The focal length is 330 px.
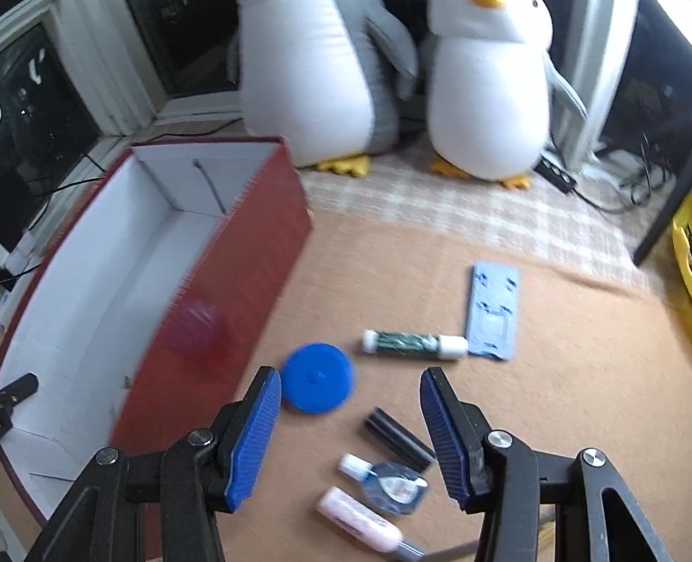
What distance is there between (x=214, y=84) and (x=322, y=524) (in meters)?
0.612

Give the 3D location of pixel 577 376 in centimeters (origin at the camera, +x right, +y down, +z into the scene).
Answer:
(17.5, 7.1, 19.8)

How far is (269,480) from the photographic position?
19.4 centimetres

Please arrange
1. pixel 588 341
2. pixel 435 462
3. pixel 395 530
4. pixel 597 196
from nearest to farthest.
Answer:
pixel 395 530
pixel 435 462
pixel 588 341
pixel 597 196

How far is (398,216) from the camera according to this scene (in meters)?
0.300

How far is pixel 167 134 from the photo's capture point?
443mm

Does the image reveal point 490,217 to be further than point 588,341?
Yes

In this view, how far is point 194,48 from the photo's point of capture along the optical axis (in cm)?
40.1

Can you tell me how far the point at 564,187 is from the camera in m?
0.290

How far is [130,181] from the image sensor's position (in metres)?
0.278

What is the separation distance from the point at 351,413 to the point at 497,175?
25.4cm

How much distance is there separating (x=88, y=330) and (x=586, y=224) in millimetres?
514

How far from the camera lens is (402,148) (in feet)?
1.161

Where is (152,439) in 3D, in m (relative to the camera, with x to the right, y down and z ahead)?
(-0.102, 0.083, 0.139)

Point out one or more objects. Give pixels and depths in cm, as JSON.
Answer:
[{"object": "blue round lid", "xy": [318, 377], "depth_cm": 21.6}, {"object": "glue stick", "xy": [415, 344], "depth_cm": 21.8}, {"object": "pale blue flat holder", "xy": [494, 319], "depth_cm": 22.8}, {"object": "pink tube", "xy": [361, 519], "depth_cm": 15.9}, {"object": "black cylinder", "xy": [399, 438], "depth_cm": 18.9}, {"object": "white cap", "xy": [355, 466], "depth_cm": 18.3}]

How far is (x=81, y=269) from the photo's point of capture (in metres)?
0.242

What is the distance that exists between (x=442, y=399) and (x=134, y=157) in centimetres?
34.5

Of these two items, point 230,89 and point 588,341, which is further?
point 230,89
